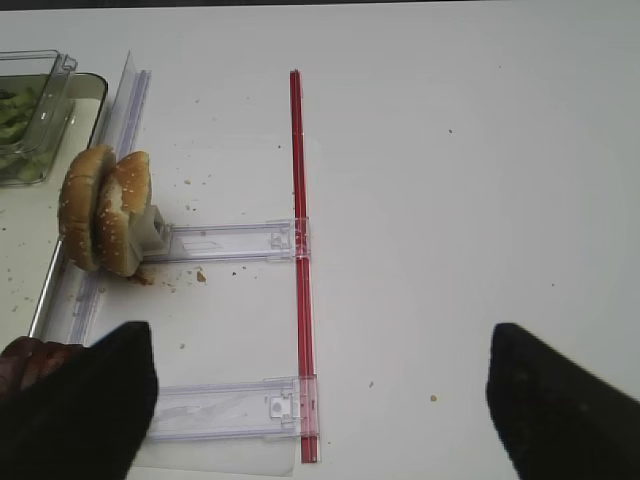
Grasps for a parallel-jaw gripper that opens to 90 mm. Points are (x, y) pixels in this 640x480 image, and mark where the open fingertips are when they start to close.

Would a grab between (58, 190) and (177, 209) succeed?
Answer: Yes

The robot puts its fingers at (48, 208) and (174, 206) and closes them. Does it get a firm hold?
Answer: Yes

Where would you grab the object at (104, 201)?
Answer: [[47, 207], [175, 203]]

